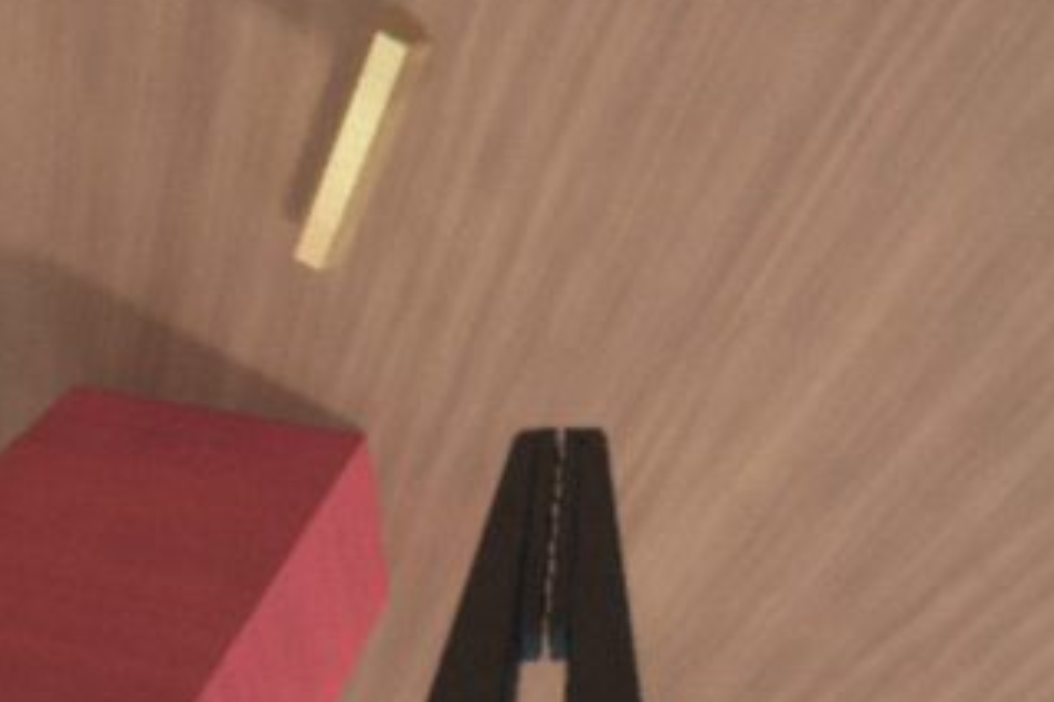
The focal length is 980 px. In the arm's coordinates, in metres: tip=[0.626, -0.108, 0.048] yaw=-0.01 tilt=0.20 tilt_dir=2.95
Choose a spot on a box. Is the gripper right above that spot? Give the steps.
Box: pixel (87, 670)
Spot straight below the gripper: (644, 226)
Offset right in the picture: about -0.078 m
Offset up in the picture: about -0.054 m
Picture right, in the arm's axes = (cos(yaw), sin(yaw)) = (cos(-0.01), sin(-0.01)) = (1.000, -0.010)
Picture up, in the arm's axes = (-sin(yaw), cos(yaw)) = (0.010, 1.000)
Move = offset right * picture right + offset up * picture up = -0.078 * (1.000, -0.010) + (-0.054) * (0.010, 1.000) = (-0.079, -0.053) m
Target = tip + move = (0.626, -0.108) + (-0.079, -0.053) = (0.547, -0.161) m
Distance to move = sqrt((-0.079)^2 + (-0.053)^2) = 0.095 m
Lined up (within 0.02 m)? 0.095 >= 0.02, so no
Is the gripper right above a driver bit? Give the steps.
Driver bit: pixel (362, 137)
Spot straight below the gripper: (644, 226)
Offset right in the picture: about -0.044 m
Offset up in the picture: about 0.017 m
Picture right, in the arm's axes = (cos(yaw), sin(yaw)) = (cos(-0.01), sin(-0.01)) = (1.000, -0.010)
Picture up, in the arm's axes = (-sin(yaw), cos(yaw)) = (0.010, 1.000)
Move = offset right * picture right + offset up * picture up = -0.044 * (1.000, -0.010) + 0.017 * (0.010, 1.000) = (-0.044, 0.017) m
Target = tip + move = (0.626, -0.108) + (-0.044, 0.017) = (0.582, -0.091) m
Distance to move = sqrt((-0.044)^2 + 0.017^2) = 0.047 m
Lined up (within 0.02 m)? 0.047 >= 0.02, so no
